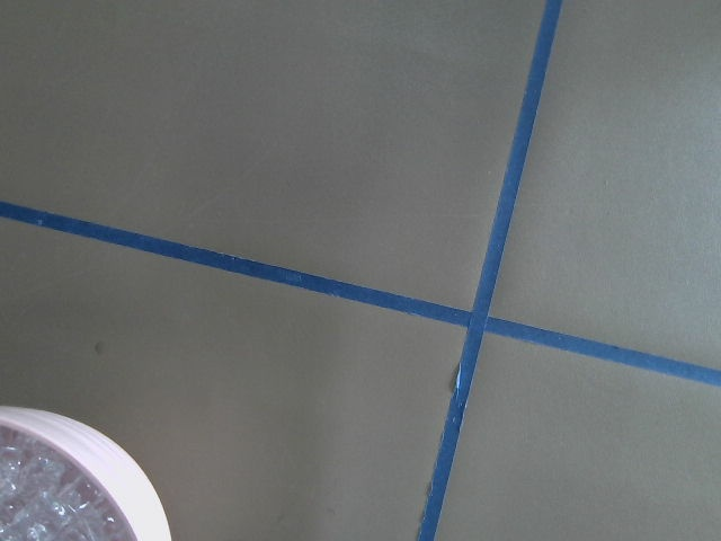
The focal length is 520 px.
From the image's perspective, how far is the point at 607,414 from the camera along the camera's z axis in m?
0.34

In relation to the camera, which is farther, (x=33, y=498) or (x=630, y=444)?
(x=630, y=444)

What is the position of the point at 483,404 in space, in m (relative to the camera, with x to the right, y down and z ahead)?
(0.078, 0.087, 0.335)

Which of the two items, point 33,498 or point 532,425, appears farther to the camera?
point 532,425

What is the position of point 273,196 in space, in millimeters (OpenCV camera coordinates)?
(-57, -47, 337)

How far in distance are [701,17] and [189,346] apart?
39.6 cm

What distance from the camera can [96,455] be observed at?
25.6 centimetres

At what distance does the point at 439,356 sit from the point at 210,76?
235 mm

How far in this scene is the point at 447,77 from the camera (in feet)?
1.11

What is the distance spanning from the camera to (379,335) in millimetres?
335

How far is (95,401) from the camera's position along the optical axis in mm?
335

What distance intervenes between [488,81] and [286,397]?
24.2 centimetres

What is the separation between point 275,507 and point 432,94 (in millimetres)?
285

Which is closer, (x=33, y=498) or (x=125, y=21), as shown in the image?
(x=33, y=498)

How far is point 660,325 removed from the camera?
1.100 ft

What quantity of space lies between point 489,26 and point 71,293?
0.32 meters

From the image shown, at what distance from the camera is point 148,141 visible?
1.108 ft

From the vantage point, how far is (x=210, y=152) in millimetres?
337

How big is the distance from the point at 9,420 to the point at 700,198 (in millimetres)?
410

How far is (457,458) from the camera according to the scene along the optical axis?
334 mm

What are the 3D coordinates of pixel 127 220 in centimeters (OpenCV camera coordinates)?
(-15.1, -3.1, 33.7)
